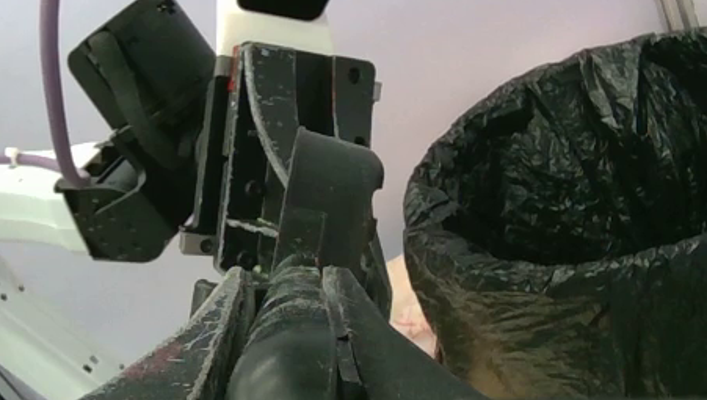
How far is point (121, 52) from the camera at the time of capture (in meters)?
0.339

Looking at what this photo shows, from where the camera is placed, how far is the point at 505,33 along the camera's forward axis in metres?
0.882

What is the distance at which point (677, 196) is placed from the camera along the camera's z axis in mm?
450

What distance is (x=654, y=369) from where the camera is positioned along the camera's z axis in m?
0.310

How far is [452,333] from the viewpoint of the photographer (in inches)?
15.15

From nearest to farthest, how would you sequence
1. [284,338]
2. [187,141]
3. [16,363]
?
[284,338] < [187,141] < [16,363]

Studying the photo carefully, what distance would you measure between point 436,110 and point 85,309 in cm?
53.1

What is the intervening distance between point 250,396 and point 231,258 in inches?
7.88

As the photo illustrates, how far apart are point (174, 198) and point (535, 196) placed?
0.252m

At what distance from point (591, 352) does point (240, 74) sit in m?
0.200

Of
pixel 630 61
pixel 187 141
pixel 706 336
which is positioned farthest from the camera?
pixel 630 61

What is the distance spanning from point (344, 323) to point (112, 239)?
337mm

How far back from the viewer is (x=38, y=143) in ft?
2.571

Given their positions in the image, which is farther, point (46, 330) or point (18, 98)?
point (18, 98)

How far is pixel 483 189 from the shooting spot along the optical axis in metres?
0.482

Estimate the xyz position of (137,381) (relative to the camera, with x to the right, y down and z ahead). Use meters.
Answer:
(-0.027, 0.022, 0.083)

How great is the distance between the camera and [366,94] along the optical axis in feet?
0.974

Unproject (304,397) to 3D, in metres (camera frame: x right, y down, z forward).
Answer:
(-0.006, 0.025, 0.086)

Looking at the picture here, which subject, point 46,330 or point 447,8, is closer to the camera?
point 46,330

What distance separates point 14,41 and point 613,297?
27.36 inches

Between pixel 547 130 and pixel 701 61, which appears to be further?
pixel 547 130

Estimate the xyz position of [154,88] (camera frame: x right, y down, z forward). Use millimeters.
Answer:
(-104, -58, 347)

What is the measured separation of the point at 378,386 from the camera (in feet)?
0.273
